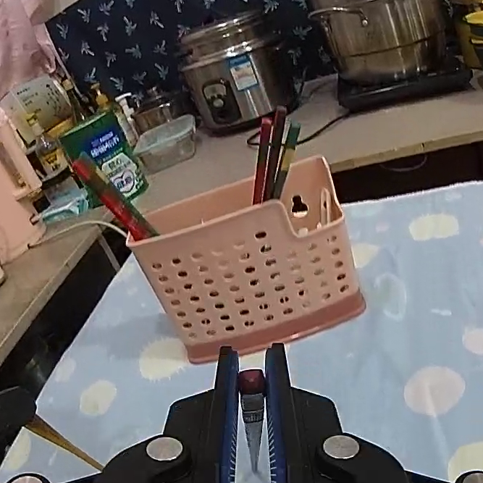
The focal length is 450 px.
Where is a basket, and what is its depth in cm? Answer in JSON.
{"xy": [240, 274], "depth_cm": 39.0}
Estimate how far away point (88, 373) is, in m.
0.476
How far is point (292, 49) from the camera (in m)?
1.186
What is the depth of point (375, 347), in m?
0.377
